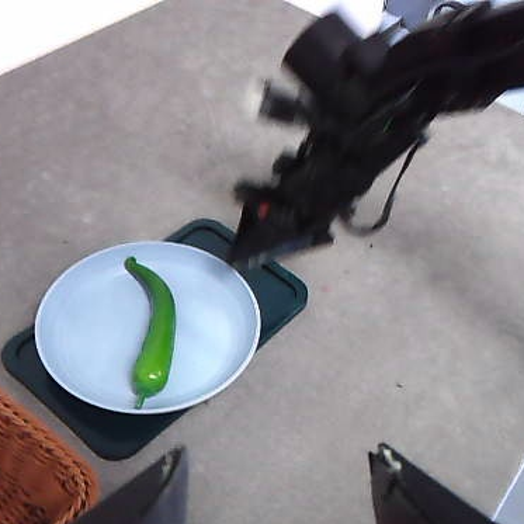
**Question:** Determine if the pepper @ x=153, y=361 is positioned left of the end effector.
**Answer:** yes

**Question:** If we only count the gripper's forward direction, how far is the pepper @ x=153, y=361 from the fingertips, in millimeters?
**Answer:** Roughly 404 mm ahead of the tips.

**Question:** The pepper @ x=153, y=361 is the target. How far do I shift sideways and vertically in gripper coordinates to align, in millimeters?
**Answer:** Shift 113 mm to the left and 145 mm down.

